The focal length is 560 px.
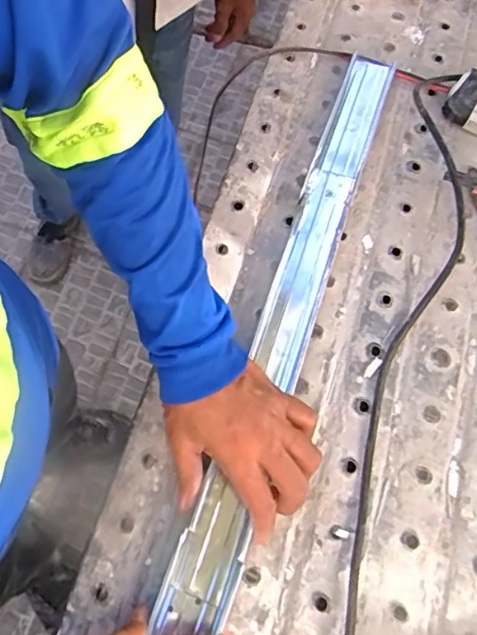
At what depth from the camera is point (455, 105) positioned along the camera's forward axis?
1.869ft

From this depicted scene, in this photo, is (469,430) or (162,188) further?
(469,430)

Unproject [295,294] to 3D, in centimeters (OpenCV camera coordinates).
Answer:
(4.8, -2.4, 51.1)

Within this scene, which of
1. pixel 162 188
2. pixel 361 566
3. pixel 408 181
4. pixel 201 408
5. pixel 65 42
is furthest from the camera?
pixel 408 181

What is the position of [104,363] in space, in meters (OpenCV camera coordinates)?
(-0.337, 0.105, 1.381)

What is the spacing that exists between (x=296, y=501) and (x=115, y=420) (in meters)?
0.923

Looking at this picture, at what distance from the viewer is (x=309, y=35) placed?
61.5cm

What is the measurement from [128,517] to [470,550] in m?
0.264

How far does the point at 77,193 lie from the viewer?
1.206 ft

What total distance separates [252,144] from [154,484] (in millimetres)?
339

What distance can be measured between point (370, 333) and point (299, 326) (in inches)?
2.64

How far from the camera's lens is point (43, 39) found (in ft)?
0.838

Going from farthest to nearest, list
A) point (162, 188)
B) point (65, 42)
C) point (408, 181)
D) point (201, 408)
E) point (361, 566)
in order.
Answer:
point (408, 181) > point (361, 566) > point (201, 408) > point (162, 188) > point (65, 42)

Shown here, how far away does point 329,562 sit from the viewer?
46.7 centimetres

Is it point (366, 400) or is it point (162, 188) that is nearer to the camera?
point (162, 188)

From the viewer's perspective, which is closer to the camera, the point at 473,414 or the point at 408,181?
the point at 473,414

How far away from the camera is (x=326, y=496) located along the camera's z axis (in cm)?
48.0

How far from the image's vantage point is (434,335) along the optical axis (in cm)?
52.5

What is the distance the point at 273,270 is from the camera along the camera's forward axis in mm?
526

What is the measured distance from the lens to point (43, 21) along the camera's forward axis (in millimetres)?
252

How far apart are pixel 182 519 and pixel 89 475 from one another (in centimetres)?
89.0

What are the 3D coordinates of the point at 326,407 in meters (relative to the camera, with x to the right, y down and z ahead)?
(0.071, 0.072, 0.502)

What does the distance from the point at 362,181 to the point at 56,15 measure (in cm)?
37.5
